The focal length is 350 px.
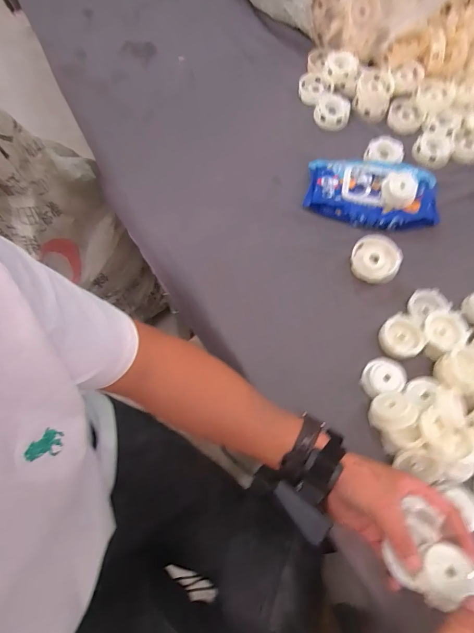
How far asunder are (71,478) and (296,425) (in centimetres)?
23.7

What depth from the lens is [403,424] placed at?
395mm

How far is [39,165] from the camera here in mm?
583

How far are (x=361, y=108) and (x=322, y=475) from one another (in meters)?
0.63

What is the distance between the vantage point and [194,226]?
66.1 centimetres

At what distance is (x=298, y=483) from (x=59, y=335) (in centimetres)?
28.6

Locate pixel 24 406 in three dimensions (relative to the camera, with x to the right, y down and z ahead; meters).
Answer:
(-0.162, 0.069, 0.263)

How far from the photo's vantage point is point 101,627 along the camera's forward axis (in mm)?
398

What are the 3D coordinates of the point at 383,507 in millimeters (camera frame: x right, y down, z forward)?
(145, 189, 342)

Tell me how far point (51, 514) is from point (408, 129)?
30.97 inches

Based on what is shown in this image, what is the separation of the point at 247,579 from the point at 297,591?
0.07m

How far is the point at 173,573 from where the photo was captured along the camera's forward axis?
48.2cm

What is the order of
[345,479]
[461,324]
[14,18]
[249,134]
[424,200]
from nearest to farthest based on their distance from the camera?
[345,479]
[461,324]
[424,200]
[249,134]
[14,18]

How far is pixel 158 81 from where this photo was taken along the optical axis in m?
0.73

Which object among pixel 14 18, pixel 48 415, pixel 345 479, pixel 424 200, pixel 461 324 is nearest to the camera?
pixel 48 415

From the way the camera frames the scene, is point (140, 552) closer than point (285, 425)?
No

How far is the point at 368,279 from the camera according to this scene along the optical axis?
0.51 m

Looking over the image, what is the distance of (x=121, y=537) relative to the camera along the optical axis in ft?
1.47

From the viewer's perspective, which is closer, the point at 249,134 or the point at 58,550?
the point at 58,550

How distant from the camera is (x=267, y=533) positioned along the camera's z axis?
46.2 centimetres

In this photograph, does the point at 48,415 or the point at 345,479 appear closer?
the point at 48,415

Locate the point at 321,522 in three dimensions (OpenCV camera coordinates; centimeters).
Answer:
(9.0, 21.8, 36.6)

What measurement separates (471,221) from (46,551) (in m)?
0.69
